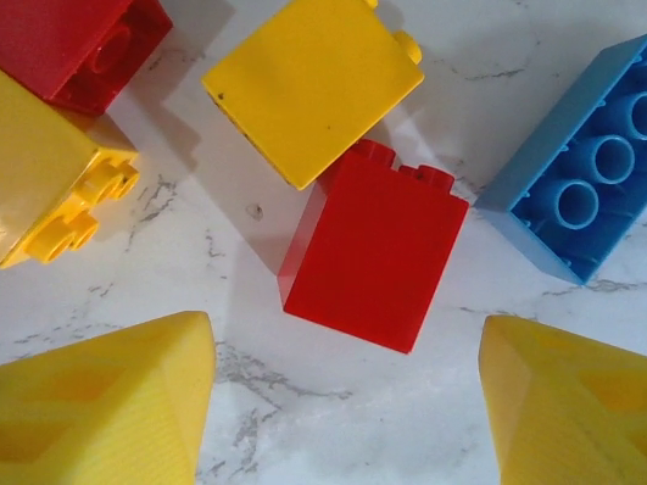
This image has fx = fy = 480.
The approach-axis offset between the TCP and the red lego located at x=50, y=6 is 30 mm.
The hand-frame displacement from the fingertips to the yellow brick located at x=322, y=71 is 6 mm left, 44 mm up and 34 mm forward.
The arm's lateral step to align the jaws with the red lego located at x=50, y=6 is 59 mm left.
